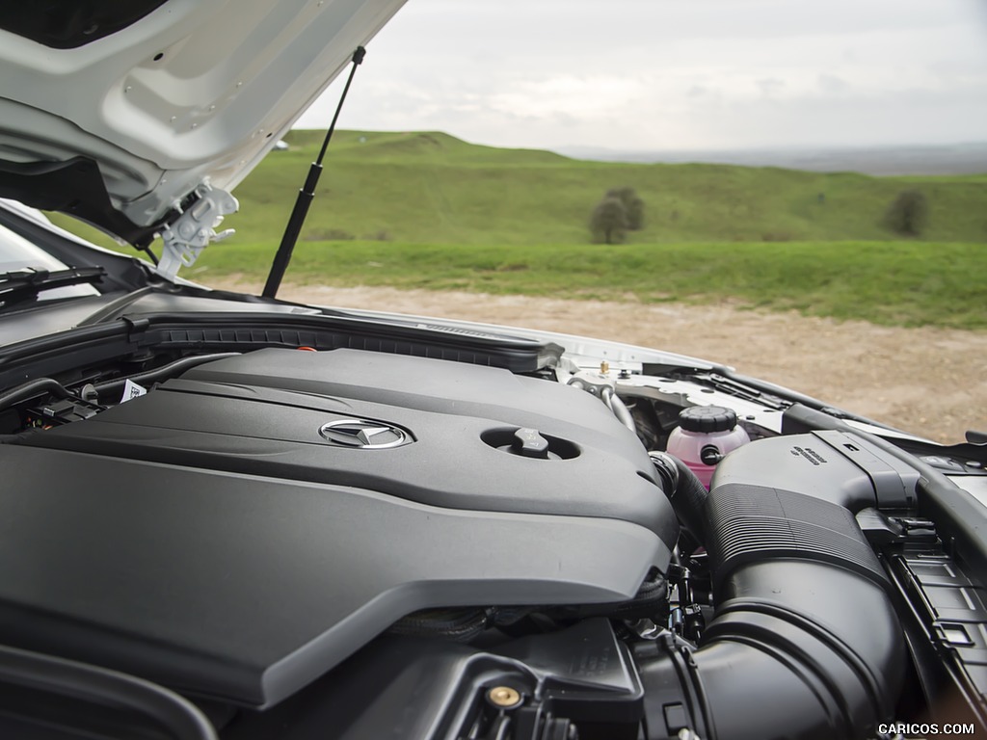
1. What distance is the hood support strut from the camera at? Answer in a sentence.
From the viewpoint of this photo, the hood support strut is 169.8cm away.
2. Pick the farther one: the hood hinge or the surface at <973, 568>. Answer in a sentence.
Of the hood hinge and the surface at <973, 568>, the camera is farther from the hood hinge.
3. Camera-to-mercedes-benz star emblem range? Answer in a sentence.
The camera's distance to the mercedes-benz star emblem comes out to 109.7cm.
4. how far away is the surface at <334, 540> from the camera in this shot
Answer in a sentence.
Seen from the camera, the surface at <334, 540> lies at a depth of 94.2cm.
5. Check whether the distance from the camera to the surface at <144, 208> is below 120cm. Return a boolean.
false
